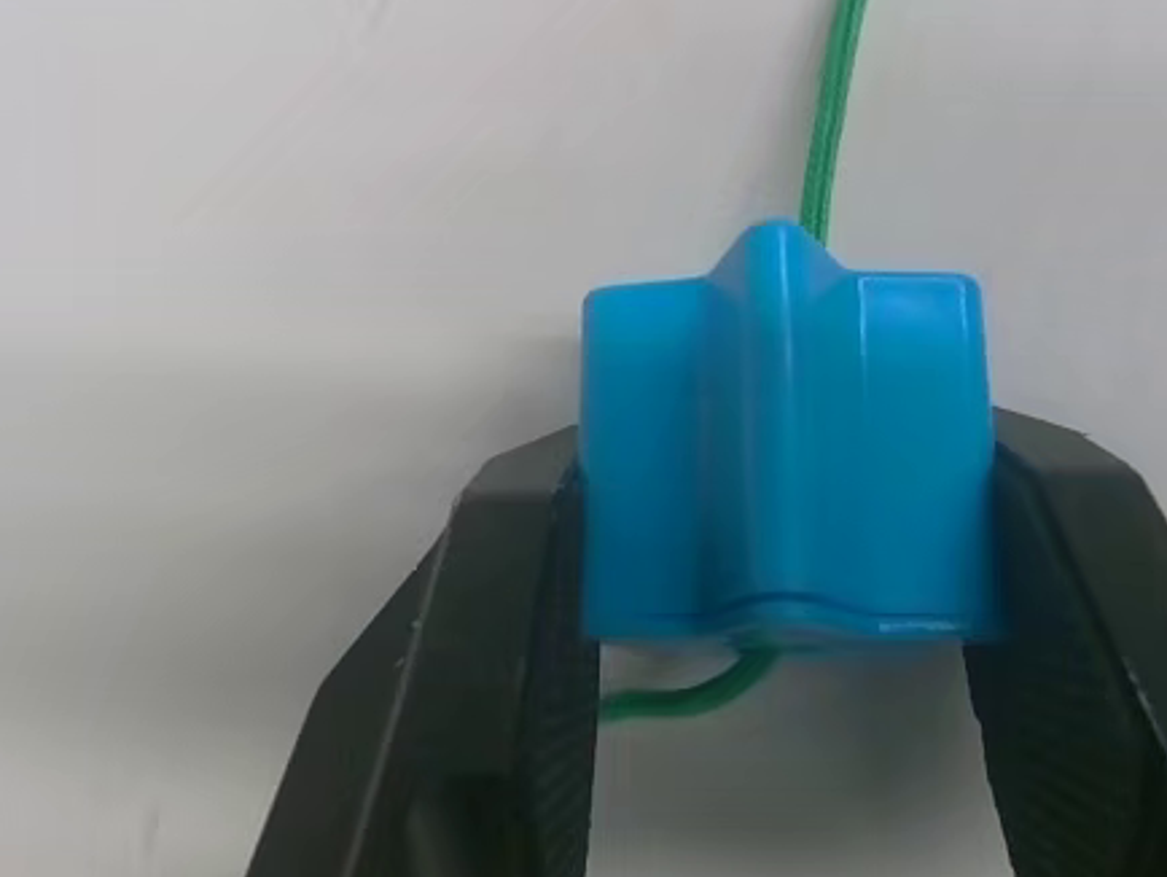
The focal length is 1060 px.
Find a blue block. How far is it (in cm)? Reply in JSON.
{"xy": [789, 439], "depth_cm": 7.4}
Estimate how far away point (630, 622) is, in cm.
7.9
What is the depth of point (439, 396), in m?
0.11
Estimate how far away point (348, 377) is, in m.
0.11
